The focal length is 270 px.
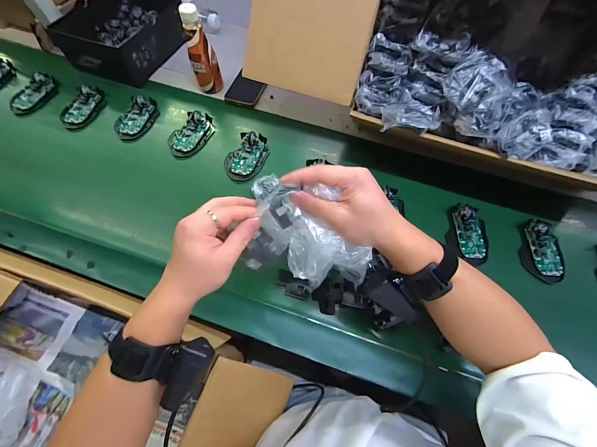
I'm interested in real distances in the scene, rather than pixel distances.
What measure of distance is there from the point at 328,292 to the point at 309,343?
8.6cm

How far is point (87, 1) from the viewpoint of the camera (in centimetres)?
67.9

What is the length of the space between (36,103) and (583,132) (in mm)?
1047

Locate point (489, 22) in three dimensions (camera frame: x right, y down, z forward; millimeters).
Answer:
(295, -311, 416)

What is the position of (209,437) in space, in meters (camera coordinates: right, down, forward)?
(-0.115, 0.279, 0.350)

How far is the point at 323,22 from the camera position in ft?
1.280

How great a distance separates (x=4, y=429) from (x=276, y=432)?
0.376m

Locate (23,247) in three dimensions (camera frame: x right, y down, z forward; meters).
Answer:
(-0.470, 0.042, 0.476)

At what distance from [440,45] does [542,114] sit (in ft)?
0.581

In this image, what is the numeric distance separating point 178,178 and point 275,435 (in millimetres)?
523

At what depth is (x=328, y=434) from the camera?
0.324 metres

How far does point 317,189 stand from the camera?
29.6cm

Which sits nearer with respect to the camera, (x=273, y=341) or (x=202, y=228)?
(x=202, y=228)

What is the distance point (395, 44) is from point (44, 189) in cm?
69.2

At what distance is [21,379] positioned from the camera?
409 mm

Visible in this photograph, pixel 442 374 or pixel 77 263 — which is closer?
pixel 442 374

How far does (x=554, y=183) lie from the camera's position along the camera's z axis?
0.540 meters

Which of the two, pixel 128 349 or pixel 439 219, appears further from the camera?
pixel 439 219

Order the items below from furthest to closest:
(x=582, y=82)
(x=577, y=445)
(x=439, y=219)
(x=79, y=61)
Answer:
(x=79, y=61)
(x=439, y=219)
(x=582, y=82)
(x=577, y=445)

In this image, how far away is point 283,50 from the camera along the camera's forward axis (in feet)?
1.362

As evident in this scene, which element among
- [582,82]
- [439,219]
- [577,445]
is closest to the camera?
[577,445]

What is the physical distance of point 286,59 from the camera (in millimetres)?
420

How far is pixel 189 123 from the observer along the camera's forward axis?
585mm
